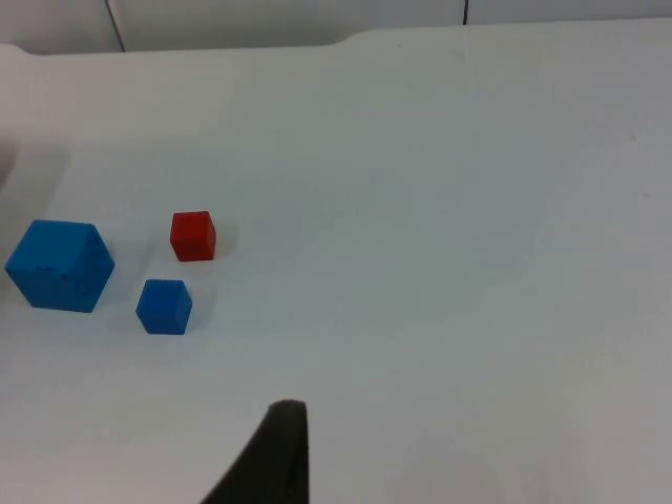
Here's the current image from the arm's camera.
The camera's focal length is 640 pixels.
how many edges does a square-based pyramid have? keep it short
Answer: 8 edges
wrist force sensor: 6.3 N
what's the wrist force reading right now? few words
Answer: 6.3 N
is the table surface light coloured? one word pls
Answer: Yes
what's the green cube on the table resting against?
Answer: No green cube, just red and blue ones.
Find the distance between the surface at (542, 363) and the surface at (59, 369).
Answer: 34.2 cm
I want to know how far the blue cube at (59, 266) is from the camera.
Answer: 46.2 cm
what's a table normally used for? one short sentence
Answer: It gives a flat surface to put things on or work at.
